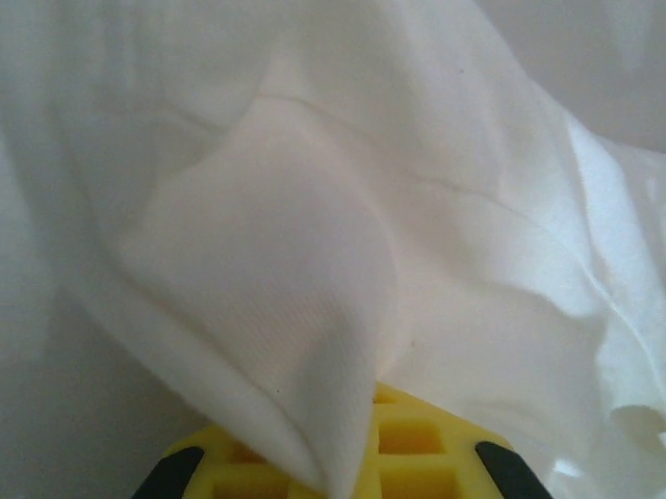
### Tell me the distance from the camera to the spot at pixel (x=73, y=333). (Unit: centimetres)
8

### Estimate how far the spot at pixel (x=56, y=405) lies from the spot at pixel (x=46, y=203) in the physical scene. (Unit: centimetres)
4

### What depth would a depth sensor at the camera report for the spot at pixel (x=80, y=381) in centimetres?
8

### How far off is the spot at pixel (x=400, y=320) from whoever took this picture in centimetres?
11

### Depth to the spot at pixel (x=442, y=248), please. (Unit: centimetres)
12

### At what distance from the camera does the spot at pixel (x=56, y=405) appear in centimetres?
8

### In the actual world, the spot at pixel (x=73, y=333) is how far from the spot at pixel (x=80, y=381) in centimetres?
1

